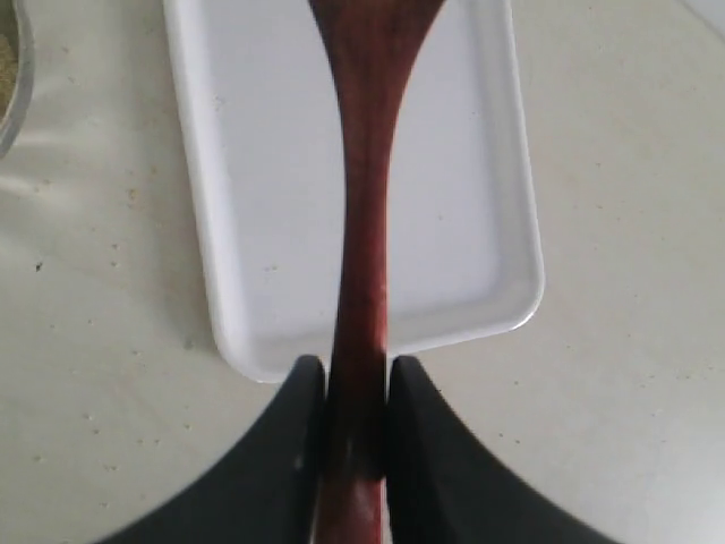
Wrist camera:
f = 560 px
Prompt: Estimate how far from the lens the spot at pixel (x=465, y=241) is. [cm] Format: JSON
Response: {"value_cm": 33}

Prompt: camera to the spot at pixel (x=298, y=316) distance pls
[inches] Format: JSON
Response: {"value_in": 12}

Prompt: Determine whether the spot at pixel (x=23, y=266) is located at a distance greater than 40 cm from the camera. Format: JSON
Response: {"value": false}

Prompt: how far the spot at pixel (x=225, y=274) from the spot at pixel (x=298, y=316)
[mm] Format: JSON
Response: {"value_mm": 44}

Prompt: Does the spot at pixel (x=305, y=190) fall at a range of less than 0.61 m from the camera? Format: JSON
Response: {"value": true}

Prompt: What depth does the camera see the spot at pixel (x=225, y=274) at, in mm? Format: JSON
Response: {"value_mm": 278}

